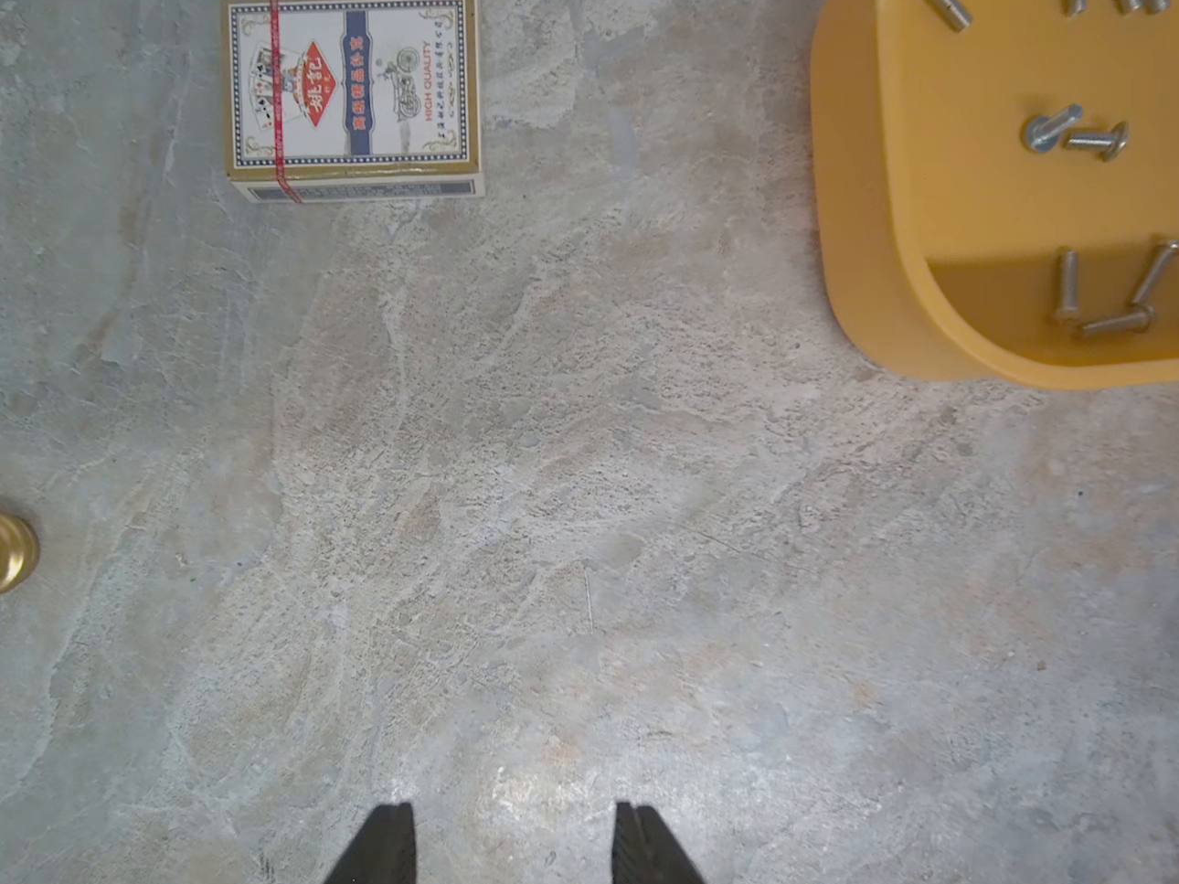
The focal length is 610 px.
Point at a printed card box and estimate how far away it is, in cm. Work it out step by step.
Pixel: (351, 87)
Edges: (226, 100), (477, 89)
Apparent size = √((477 − 226)² + (100 − 89)²) = 251 px
Physical size ≈ 8.5 cm
Distance from the camera = focal length × physical size ÷ apparent size = 610 × 8.5 ÷ 251 = 20.7 cm
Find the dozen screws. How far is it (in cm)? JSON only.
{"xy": [1092, 142], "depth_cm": 21.4}
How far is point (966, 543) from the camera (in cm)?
22.5
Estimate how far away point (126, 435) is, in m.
0.23
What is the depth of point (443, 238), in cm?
22.5
